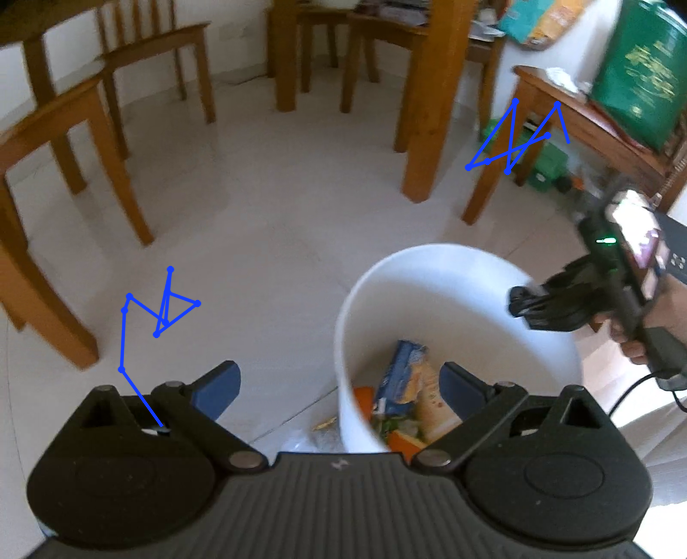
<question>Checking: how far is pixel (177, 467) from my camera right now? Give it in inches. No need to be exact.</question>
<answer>~2 in.</answer>
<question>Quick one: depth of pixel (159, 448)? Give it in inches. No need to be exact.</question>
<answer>~2 in.</answer>
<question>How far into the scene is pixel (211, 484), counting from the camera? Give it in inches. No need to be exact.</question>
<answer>~2 in.</answer>
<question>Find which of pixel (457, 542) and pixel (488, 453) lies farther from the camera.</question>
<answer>Pixel (488, 453).</answer>
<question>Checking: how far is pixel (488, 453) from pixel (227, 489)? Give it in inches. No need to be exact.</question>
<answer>~2 in.</answer>
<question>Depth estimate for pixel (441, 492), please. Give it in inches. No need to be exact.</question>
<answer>~2 in.</answer>
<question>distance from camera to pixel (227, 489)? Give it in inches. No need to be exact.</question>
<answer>~2 in.</answer>
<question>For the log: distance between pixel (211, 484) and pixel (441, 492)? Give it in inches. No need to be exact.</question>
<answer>~2 in.</answer>
